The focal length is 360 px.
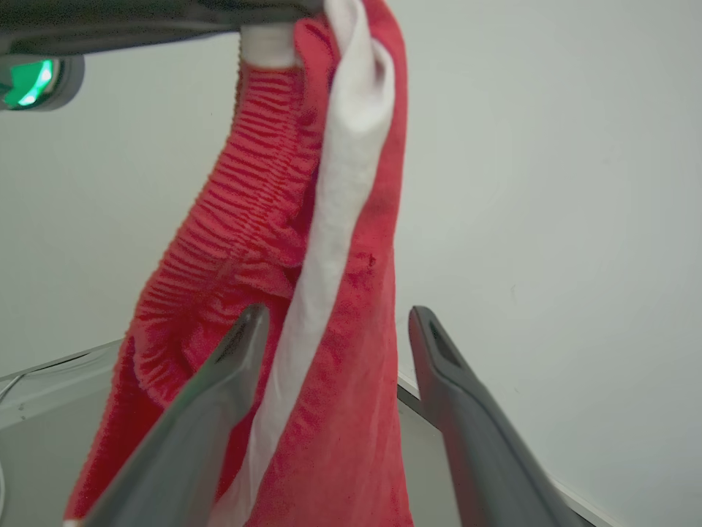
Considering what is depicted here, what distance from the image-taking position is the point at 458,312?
1.757 feet

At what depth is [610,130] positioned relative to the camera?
424 mm

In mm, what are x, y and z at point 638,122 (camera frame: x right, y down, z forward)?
(326, -160, 410)

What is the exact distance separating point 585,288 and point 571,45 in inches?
11.53

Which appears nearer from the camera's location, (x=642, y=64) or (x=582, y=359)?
(x=642, y=64)

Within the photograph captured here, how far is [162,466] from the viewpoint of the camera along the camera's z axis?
5.7cm

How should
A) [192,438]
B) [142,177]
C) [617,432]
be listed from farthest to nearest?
[142,177], [617,432], [192,438]

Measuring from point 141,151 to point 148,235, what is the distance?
0.132 m

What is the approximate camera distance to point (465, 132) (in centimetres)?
48.9

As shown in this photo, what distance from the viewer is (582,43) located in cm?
42.2

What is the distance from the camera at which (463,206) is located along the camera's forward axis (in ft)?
1.666

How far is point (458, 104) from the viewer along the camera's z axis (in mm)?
484

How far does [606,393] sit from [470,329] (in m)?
0.194

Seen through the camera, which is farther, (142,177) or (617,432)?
(142,177)

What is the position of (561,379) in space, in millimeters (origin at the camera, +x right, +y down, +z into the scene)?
(294, 162, 488)

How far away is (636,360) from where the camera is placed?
0.442 m

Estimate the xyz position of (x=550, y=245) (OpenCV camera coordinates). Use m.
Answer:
(0.262, -0.024, 0.474)

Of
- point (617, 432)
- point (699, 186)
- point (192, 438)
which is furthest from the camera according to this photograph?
point (617, 432)

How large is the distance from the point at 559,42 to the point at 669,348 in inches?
15.41

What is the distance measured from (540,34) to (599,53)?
71 millimetres

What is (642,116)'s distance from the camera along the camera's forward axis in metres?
0.407

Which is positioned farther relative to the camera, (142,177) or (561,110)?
(142,177)

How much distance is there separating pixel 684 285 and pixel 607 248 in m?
0.092
